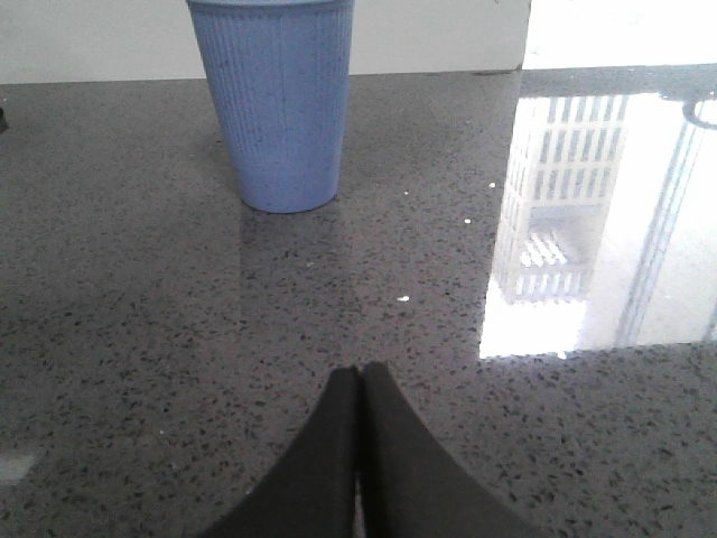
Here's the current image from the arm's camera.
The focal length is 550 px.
Figure out if the end effector must move up or down in its own image frame to point at the pale-blue ribbed cup at (275,55). Answer: up
Which way, and how far, should the hand shift sideways to be centered on the pale-blue ribbed cup at (275,55) in inches? Answer: left 1.5
